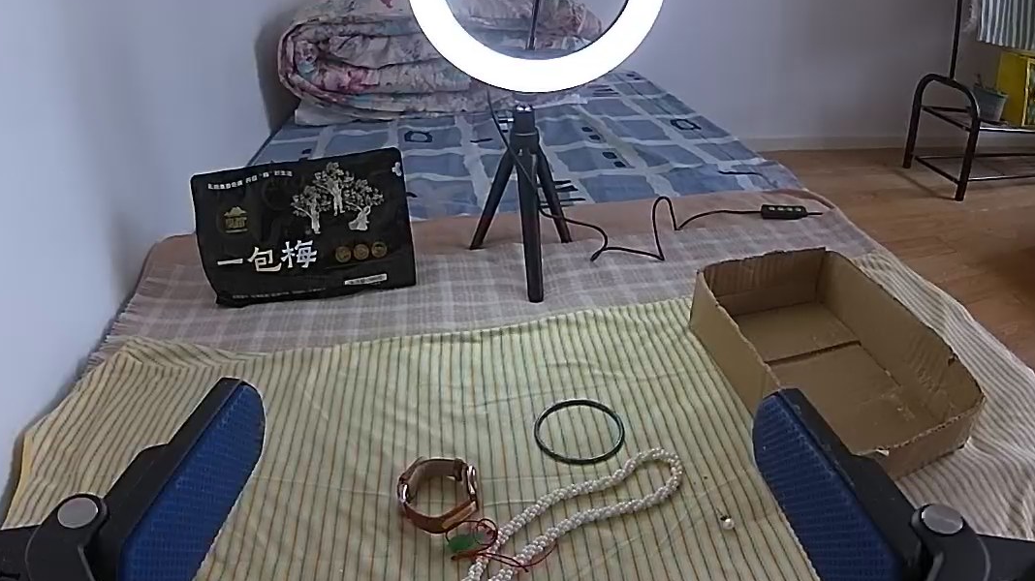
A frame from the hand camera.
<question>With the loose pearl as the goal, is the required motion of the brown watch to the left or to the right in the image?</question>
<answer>Right</answer>
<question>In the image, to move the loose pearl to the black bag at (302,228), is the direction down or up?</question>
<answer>Up</answer>
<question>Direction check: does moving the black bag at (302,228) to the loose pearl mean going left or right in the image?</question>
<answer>Right</answer>
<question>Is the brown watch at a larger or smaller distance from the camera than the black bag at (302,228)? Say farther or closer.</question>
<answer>Closer</answer>
